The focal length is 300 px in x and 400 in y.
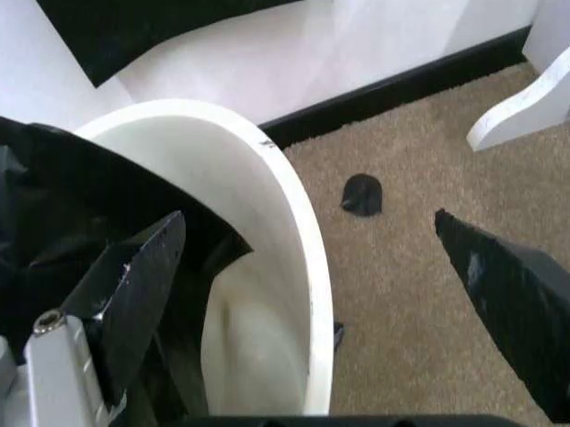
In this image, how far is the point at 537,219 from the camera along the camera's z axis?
0.415 meters

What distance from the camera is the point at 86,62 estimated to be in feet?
1.091

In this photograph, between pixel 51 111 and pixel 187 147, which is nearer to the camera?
pixel 187 147

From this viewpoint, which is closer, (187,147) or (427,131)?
(187,147)

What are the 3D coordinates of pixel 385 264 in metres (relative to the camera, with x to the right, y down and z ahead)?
(0.141, 0.053, 0.420)

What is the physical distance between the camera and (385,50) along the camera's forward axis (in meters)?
0.464

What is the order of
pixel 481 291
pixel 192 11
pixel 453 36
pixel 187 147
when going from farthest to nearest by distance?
pixel 453 36 → pixel 192 11 → pixel 187 147 → pixel 481 291

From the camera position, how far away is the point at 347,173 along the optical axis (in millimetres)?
494

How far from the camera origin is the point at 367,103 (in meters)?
0.517

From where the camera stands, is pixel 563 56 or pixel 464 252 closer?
pixel 464 252

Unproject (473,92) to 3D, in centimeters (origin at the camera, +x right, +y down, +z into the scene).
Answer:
(32.8, -15.8, 52.2)

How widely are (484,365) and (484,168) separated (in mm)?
226

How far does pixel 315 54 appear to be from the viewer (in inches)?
17.34

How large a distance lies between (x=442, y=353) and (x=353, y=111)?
0.315 m

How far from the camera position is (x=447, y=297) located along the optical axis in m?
0.388

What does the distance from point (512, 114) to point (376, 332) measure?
32.2 centimetres

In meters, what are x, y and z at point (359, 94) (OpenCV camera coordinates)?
(0.124, -0.151, 0.504)

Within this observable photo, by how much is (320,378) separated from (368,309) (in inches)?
11.27

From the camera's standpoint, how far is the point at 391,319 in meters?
0.388

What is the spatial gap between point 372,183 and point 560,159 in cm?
27.1

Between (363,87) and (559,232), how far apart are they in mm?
311

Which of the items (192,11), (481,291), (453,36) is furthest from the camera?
(453,36)

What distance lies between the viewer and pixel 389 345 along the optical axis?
1.230 feet
